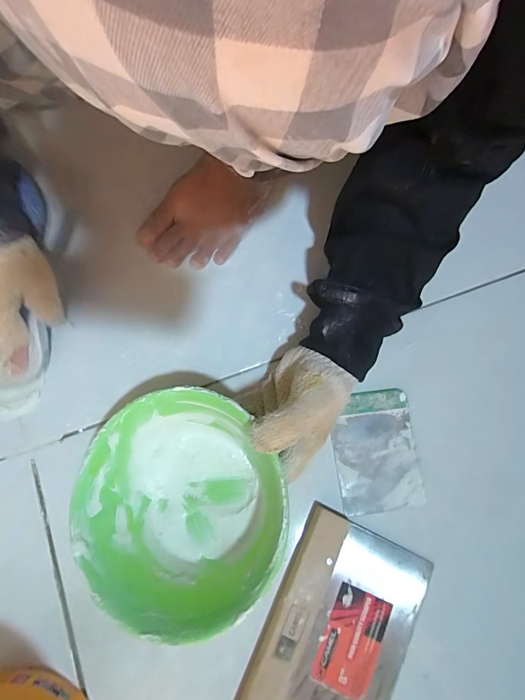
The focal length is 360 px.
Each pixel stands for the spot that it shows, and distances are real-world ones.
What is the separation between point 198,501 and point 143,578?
0.225 feet

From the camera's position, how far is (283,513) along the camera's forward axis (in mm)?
243

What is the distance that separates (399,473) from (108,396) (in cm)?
28.9

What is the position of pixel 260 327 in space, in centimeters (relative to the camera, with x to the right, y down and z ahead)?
(-0.2, -2.3, 37.2)

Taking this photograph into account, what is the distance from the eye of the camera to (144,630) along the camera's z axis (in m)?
0.25

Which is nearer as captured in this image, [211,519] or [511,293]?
[211,519]

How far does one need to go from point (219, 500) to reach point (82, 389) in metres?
0.17

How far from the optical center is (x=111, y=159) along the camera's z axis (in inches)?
18.34

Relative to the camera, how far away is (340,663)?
0.30 m

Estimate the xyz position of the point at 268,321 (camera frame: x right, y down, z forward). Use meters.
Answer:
(0.007, -0.030, 0.374)

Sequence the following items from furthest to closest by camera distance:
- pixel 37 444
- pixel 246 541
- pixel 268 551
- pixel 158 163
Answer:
pixel 158 163, pixel 37 444, pixel 246 541, pixel 268 551

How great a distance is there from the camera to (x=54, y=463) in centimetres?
33.9

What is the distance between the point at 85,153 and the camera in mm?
452

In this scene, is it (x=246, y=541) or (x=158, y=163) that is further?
(x=158, y=163)

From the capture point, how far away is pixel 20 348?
0.34m

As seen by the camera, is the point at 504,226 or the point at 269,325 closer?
the point at 269,325

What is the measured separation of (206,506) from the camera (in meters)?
0.32

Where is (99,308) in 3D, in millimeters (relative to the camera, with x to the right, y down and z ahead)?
(-171, -44, 383)

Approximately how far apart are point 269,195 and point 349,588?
1.292 feet

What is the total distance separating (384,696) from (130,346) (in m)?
0.38

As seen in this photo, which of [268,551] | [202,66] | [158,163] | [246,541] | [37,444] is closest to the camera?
[202,66]

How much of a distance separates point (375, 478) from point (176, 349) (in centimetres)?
23.0

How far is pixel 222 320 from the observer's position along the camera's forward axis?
14.83 inches
